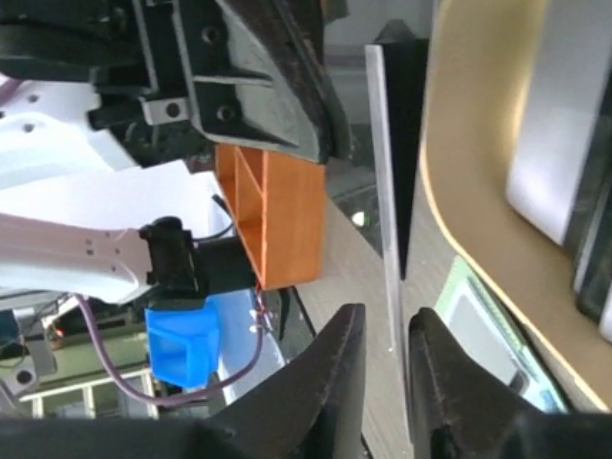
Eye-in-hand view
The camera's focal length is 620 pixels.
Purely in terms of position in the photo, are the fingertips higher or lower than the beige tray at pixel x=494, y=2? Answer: Lower
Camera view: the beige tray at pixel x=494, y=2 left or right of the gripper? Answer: Right
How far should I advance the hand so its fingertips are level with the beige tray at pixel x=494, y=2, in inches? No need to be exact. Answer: 4 in
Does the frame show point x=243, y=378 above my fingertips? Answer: No
